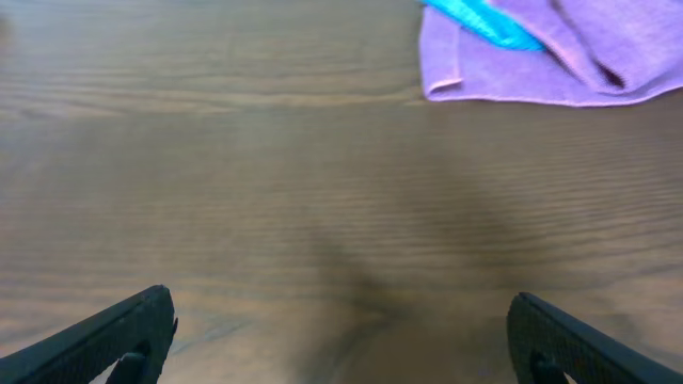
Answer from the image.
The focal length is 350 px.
Getting the blue cloth at <480, 17> to the purple cloth at <610, 63> means moving it which way on screen, right or left?
right
With this view, which vertical direction should the gripper go to line up with the blue cloth at <480, 17>?
up
Would the gripper's fingertips pass the blue cloth at <480, 17> on a forward move of 0.7 m? (yes/no)
yes
